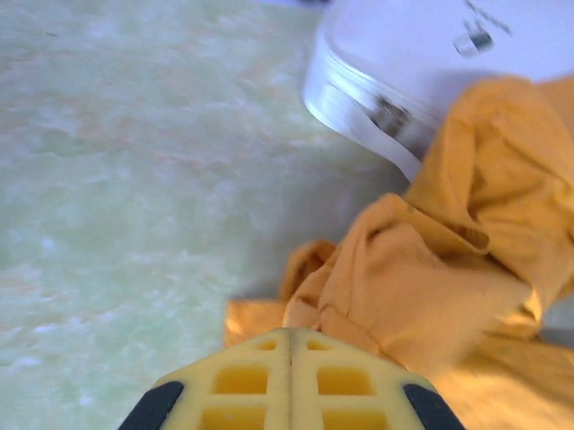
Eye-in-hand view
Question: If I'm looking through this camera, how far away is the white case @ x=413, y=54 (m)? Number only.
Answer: 0.301

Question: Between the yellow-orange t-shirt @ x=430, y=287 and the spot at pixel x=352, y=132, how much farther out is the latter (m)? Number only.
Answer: 0.112

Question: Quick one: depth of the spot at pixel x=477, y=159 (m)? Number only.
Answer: 0.283

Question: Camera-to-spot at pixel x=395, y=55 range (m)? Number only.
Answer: 0.298

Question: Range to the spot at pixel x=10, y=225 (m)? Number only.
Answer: 0.302

